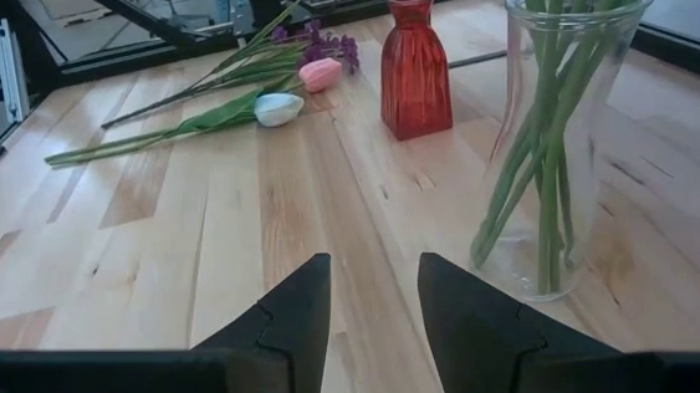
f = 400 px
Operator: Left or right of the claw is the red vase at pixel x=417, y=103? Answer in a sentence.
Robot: To reach the red vase, the hand has to go right.
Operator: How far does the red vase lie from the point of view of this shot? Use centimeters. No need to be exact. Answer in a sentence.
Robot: Measured from the camera, the red vase is 34 cm away.
